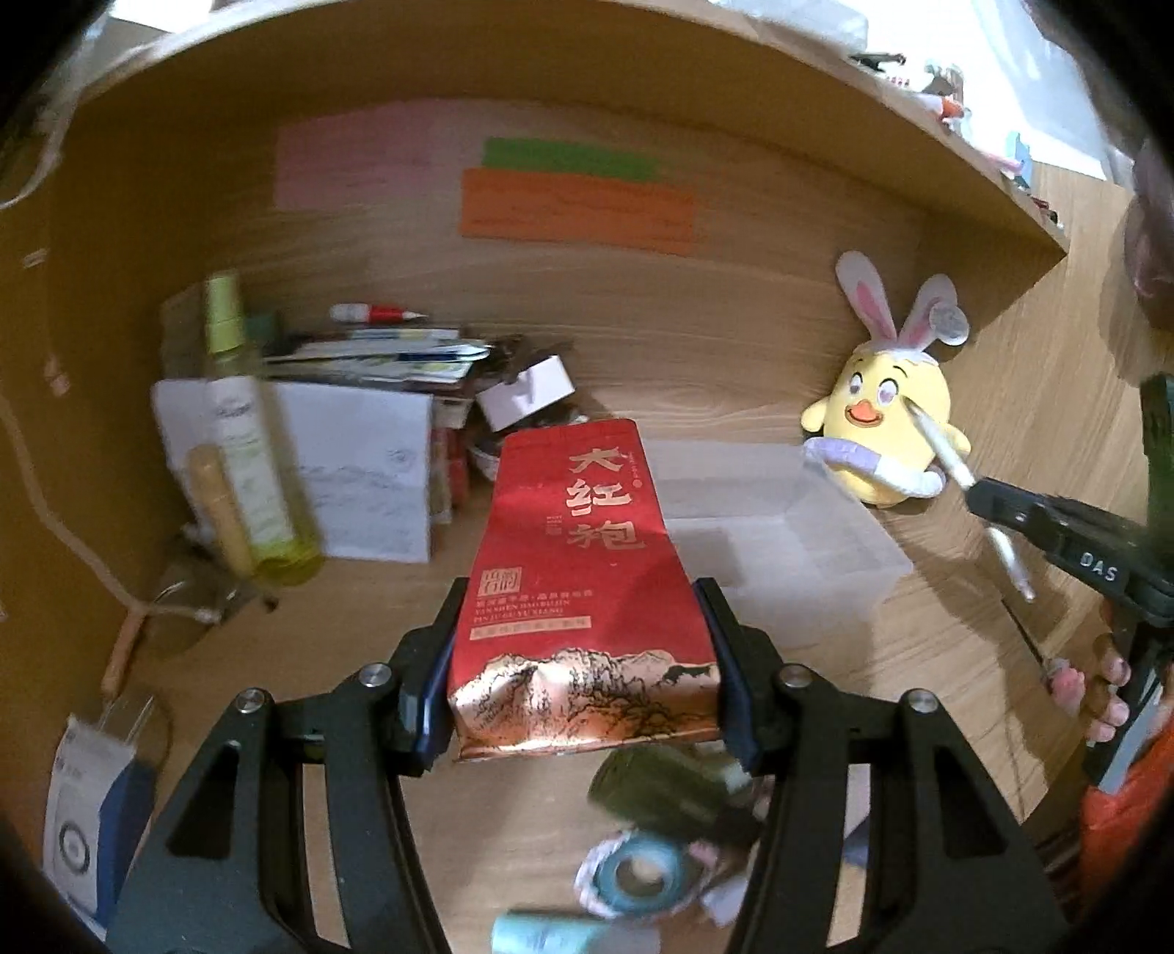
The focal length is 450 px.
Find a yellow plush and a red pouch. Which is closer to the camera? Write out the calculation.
Yellow plush: at (888, 434), depth: about 37.5 cm
Red pouch: at (580, 573), depth: about 10.3 cm
Depths: 10.3 < 37.5
Closer: red pouch
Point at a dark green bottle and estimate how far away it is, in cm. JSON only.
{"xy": [668, 789], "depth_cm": 16.8}
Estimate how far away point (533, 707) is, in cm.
7.6
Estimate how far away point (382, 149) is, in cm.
27.5
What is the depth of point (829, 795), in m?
0.044
